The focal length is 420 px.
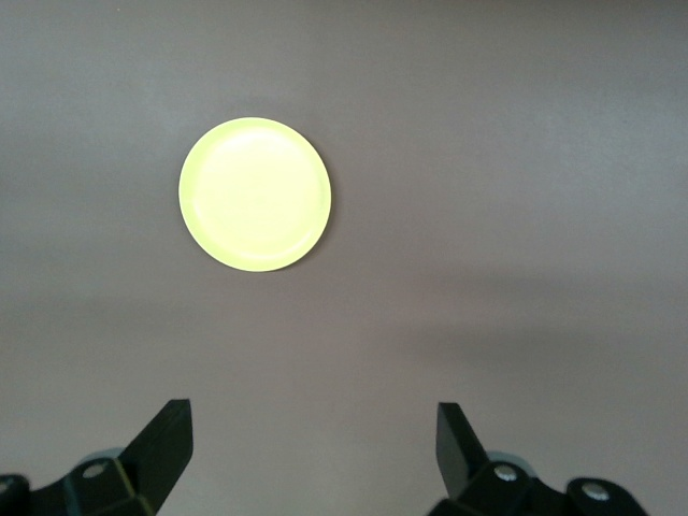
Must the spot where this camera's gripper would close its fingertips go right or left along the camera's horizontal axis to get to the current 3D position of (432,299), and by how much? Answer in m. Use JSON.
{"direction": "right", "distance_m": 0.122}

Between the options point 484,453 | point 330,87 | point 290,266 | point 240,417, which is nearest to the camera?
point 484,453

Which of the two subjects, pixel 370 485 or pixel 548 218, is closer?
pixel 548 218

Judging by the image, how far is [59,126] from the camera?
512 millimetres

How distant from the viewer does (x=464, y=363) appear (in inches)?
21.63

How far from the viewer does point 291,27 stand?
48.8 centimetres

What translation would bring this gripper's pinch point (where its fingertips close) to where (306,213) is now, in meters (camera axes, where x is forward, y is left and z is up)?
(0.353, 0.039, 0.117)

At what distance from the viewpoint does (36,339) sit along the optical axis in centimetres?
55.9

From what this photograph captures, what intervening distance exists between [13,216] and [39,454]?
33.7 cm

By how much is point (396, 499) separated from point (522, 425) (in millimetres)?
205

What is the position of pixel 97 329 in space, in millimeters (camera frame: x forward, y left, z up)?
(555, 335, -94)

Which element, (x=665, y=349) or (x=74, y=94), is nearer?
(x=74, y=94)

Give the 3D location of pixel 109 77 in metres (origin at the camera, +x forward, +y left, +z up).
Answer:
(0.501, 0.289, 0.221)

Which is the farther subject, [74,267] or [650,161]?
[74,267]

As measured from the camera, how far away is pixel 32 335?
558 millimetres

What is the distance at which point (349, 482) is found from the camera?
0.580 meters

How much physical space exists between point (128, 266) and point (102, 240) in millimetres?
46

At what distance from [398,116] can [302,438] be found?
1.452 ft

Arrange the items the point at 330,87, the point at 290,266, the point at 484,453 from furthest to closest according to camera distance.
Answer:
the point at 290,266 → the point at 330,87 → the point at 484,453

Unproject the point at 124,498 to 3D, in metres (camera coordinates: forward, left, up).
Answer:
(0.095, 0.051, -0.055)

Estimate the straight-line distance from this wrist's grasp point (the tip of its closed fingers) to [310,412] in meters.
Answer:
0.430

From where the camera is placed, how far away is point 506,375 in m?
0.551

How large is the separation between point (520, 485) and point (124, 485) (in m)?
0.097

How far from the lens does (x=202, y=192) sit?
1.690 feet

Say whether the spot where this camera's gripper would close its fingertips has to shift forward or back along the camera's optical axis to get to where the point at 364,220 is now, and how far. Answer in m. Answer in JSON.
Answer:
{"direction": "forward", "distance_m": 0.360}

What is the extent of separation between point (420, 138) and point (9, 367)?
2.069ft

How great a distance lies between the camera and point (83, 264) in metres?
0.541
